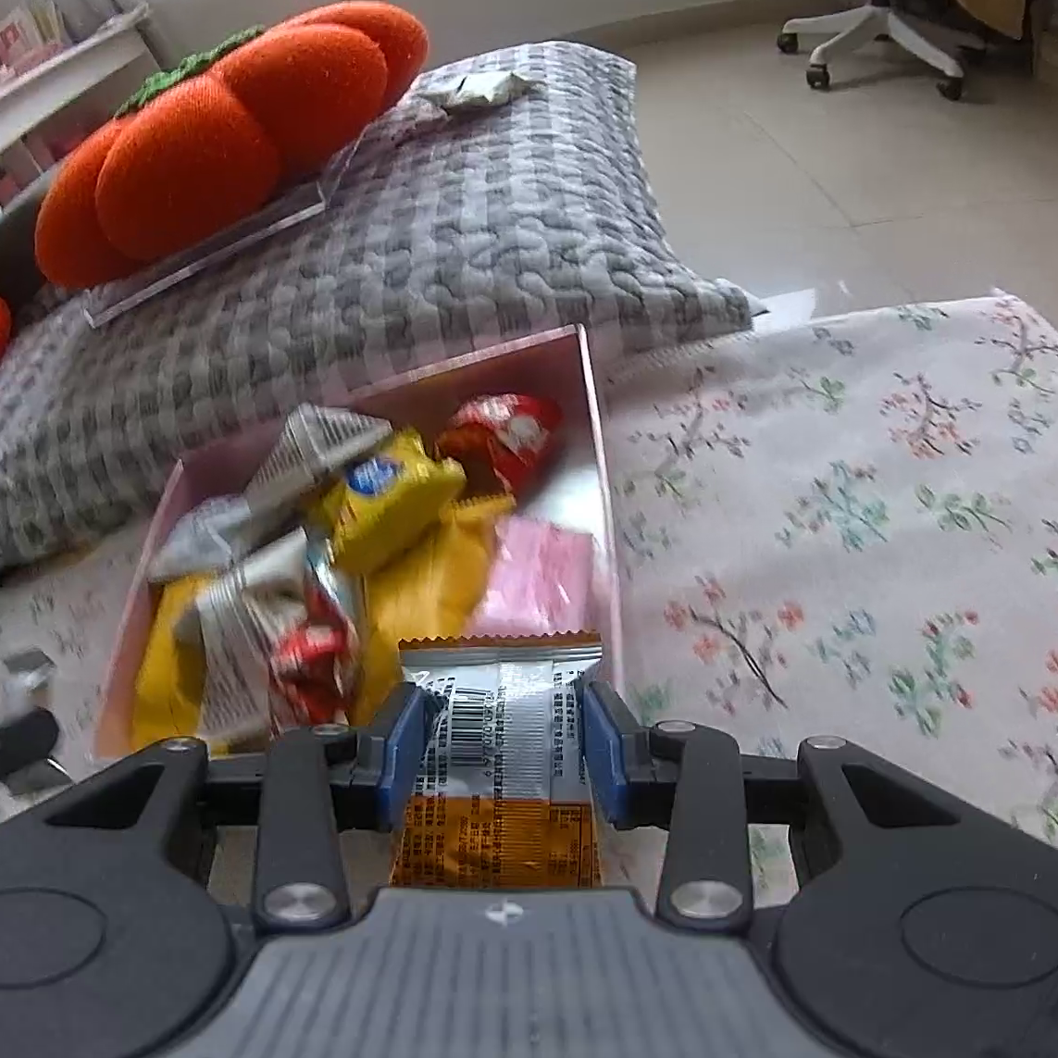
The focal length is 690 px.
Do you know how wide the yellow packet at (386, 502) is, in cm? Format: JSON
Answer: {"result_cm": 5.5}
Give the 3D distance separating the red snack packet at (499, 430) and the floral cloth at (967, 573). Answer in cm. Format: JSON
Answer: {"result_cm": 21.1}
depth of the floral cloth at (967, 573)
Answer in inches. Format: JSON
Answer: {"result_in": 8.9}
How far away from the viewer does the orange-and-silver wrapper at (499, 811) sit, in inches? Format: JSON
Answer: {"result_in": 4.7}
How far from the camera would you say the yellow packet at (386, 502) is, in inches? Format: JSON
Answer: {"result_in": 10.4}
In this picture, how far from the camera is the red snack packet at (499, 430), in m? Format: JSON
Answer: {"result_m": 0.307}
